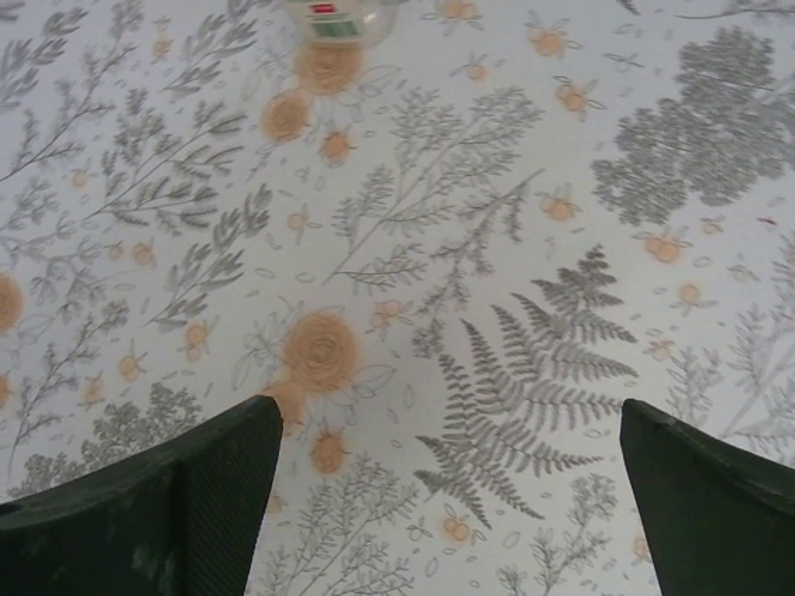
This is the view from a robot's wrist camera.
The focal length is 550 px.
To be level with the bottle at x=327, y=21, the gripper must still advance 27.3 centimeters.
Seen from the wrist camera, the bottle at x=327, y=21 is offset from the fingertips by 7.4 centimeters to the left.
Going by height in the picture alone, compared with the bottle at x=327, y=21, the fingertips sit lower.
